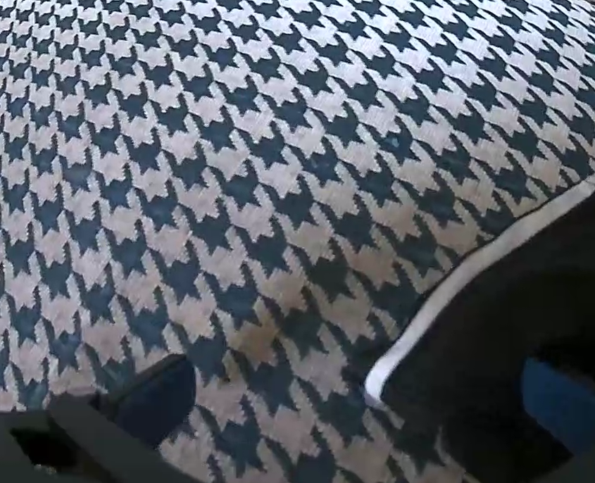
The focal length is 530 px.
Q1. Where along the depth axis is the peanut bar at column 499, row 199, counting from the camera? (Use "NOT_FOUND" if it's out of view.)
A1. NOT_FOUND

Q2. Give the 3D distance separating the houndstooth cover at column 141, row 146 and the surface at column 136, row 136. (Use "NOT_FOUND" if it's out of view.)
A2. ~0.3 in

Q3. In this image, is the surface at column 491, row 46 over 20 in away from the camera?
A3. no

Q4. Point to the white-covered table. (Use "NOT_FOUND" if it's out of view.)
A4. NOT_FOUND

